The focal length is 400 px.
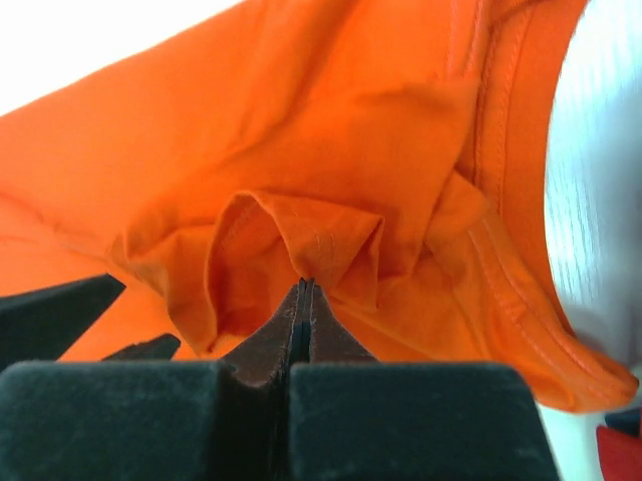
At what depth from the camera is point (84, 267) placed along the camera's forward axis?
267 millimetres

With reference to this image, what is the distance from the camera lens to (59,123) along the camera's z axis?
0.777 feet

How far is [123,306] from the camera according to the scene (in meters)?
0.264

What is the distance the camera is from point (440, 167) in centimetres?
16.5

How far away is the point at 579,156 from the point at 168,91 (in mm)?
201

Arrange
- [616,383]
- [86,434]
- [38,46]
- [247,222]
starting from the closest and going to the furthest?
[86,434]
[616,383]
[247,222]
[38,46]

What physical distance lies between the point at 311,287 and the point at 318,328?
0.143ft

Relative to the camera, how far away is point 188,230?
21.9cm

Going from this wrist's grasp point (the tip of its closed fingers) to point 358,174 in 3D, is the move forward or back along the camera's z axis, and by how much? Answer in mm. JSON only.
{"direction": "forward", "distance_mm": 34}

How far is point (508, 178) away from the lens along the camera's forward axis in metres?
0.171

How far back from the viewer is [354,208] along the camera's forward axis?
0.180m

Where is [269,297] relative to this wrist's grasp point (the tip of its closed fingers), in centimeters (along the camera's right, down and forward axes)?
(-2.3, 1.2, 7.0)

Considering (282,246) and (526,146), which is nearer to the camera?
(526,146)

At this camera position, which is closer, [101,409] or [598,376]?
[101,409]

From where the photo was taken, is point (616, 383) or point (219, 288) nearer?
point (616, 383)

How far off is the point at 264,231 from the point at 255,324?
5.5 cm

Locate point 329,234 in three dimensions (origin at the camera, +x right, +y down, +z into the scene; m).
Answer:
(0.004, -0.003, 0.169)

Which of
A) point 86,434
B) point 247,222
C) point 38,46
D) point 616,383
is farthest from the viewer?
point 38,46

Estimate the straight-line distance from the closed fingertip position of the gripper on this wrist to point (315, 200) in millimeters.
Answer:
53

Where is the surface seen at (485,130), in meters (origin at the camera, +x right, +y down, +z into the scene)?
(0.072, -0.049, 0.170)

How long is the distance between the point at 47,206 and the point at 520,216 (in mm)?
285

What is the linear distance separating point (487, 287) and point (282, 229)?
0.295 feet

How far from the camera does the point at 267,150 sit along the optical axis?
0.644ft

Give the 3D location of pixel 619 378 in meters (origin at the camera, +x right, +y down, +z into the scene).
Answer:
(0.117, 0.054, 0.150)

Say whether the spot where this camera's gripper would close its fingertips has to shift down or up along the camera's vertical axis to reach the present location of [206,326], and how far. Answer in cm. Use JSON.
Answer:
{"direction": "down", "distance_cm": 2.8}

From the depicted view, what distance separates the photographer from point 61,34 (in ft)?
0.740

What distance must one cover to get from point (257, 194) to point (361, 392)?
0.161 metres
